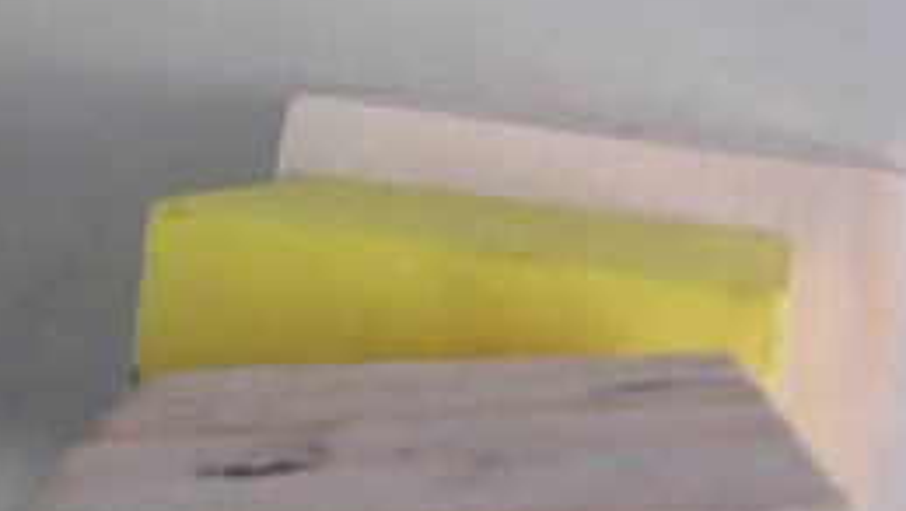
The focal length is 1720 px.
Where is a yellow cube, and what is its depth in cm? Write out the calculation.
Pixel: (299, 271)
Endpoints: (146, 277), (789, 284)
Apparent span = √((789 - 146)² + (284 - 277)²) = 643 px
True span ≈ 6.0 cm
Distance from the camera = focal length × true span / apparent span = 1720 × 6.0 / 643 = 16.0 cm
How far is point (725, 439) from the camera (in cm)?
11.4
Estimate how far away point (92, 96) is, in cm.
31.2
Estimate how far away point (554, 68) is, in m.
0.29
